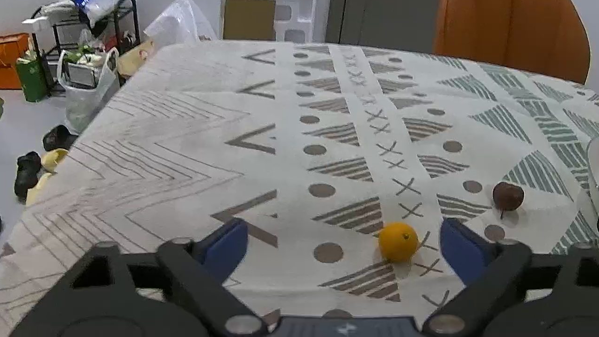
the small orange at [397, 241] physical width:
1 in.
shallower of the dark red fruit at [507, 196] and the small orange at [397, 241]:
The small orange.
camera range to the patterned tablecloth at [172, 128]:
11 in.
